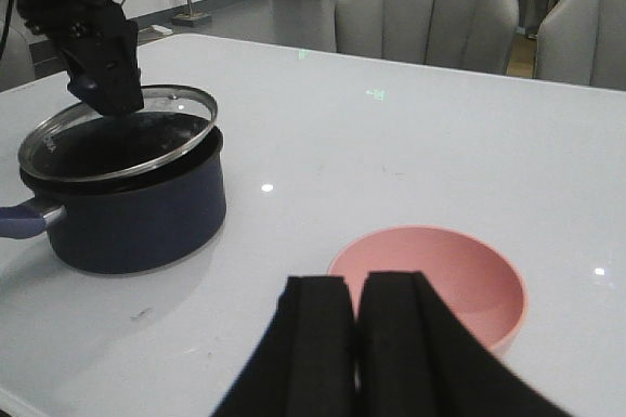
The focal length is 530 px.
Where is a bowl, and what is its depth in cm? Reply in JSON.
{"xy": [474, 281], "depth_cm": 40.2}
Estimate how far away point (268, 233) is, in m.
0.52
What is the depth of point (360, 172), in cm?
62.1
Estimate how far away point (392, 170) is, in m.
0.63
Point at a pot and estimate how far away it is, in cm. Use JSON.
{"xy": [131, 213], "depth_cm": 42.7}
